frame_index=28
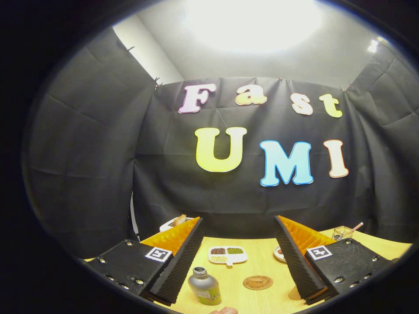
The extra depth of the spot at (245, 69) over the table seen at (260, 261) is 1546 millimeters.
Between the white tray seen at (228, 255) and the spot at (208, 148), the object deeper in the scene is the spot at (208, 148).
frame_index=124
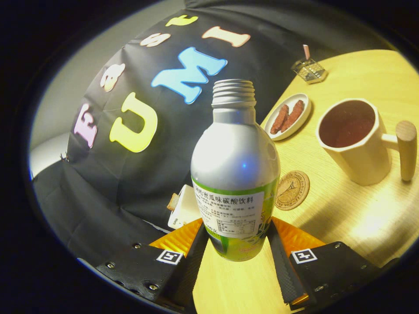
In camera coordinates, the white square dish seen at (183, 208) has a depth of 388 millimeters.
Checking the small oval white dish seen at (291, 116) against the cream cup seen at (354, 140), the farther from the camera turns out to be the small oval white dish.
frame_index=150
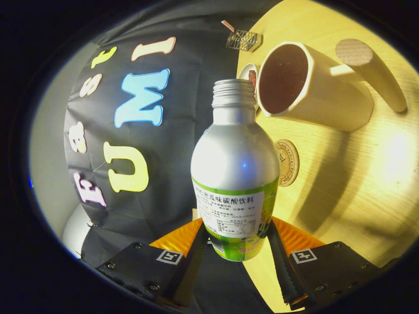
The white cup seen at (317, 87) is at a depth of 66 millimeters.
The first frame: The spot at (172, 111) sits 1003 millimeters from the camera.
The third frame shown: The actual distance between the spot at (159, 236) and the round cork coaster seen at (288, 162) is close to 984 millimeters.
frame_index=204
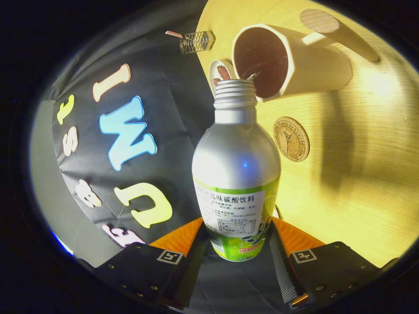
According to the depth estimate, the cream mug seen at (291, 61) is 65 millimeters from the camera.
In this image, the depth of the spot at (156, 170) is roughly 680 millimeters.
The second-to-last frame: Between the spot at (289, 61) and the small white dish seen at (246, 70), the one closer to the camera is the spot at (289, 61).
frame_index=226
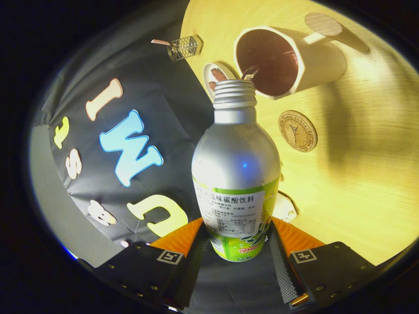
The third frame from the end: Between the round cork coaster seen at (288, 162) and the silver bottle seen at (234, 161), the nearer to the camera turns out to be the silver bottle.
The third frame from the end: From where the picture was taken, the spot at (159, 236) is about 809 millimeters away.
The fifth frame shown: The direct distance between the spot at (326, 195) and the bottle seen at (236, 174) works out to 343 millimeters.
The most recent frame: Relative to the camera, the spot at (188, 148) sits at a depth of 673 millimeters.
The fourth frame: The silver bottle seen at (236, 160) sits 75 millimeters from the camera.
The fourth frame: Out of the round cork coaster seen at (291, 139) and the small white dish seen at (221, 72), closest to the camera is the round cork coaster.
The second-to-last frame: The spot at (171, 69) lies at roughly 601 millimeters from the camera.
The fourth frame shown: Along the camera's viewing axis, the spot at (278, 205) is 425 millimeters out.
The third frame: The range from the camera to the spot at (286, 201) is 237 millimeters.
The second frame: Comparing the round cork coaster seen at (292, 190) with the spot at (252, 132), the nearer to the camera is the spot at (252, 132).
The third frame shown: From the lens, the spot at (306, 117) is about 96 millimeters away.
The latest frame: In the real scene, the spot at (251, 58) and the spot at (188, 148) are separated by 570 millimeters, point to point.
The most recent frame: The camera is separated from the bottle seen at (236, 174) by 75 millimeters.
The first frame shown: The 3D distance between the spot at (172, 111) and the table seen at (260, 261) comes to 1150 millimeters.
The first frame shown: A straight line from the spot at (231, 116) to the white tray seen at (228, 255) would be 888 millimeters long.
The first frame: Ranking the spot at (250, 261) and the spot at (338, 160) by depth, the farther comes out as the spot at (338, 160).
